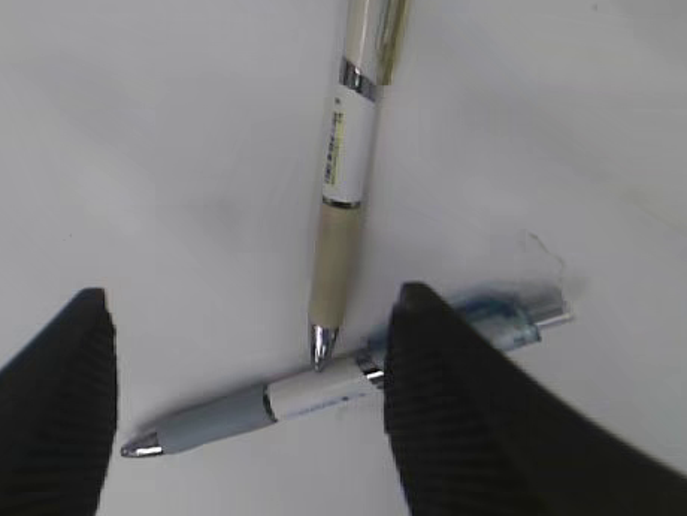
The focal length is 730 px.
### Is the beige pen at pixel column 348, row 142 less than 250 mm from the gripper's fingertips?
yes

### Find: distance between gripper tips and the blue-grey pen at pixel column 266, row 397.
5.0 in

